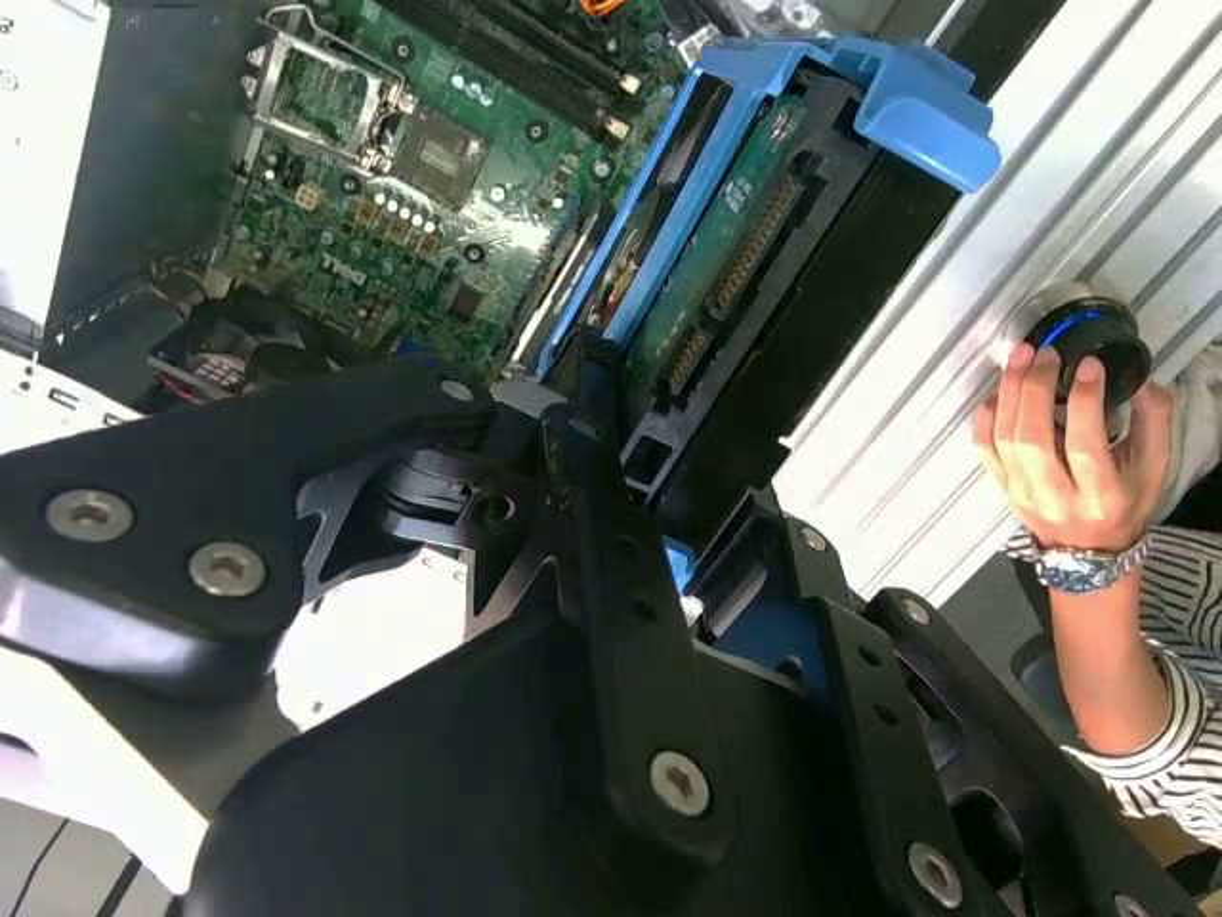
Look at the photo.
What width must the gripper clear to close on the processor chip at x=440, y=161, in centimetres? 4
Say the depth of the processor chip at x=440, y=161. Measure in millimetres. 399
